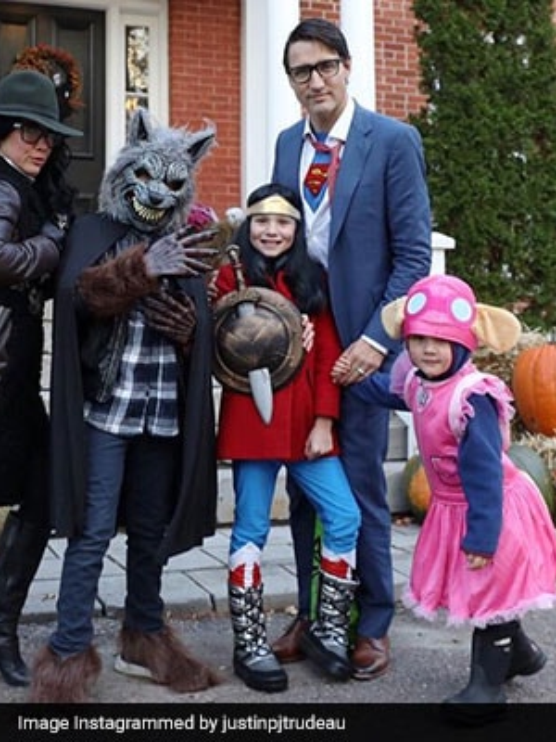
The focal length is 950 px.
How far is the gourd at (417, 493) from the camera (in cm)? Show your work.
Opposite edges: (410, 458), (422, 519)
Actual size ≈ 34.3 cm
Apparent size = √((422 - 410)² + (519 - 458)²) = 62 px
Distance from the camera = focal length · actual size / apparent size = 950 · 34.3 / 62 = 525.6 cm
